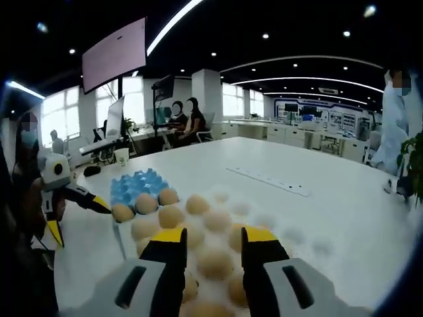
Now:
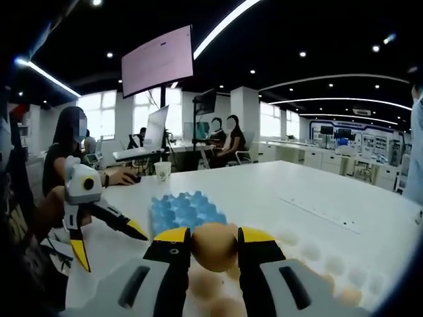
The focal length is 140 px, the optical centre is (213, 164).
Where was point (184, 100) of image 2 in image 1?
[145, 87]
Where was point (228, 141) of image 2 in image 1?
[189, 124]
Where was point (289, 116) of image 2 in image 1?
[252, 95]
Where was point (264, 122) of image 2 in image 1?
[227, 102]
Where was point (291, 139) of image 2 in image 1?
[255, 117]
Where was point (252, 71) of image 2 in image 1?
[213, 54]
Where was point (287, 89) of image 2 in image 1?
[250, 69]
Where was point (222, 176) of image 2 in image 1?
[176, 155]
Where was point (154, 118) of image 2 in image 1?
[113, 109]
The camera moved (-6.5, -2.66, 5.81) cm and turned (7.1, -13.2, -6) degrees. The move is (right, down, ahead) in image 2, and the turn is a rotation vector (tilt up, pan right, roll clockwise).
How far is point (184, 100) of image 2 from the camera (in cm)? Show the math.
Same point in image 1: (145, 87)
Lens distortion: too large to triangulate
Depth ≈ 448.4 cm
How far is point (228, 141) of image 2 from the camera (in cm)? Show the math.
Same point in image 1: (189, 124)
Lens distortion: small
Corrected for the turn = (189, 124) rotated by (-7.1, 13.2, 6) degrees = (225, 142)
Shift in x = 225 - 228 = -3 px, too small to triangulate
Depth ≈ 252.1 cm
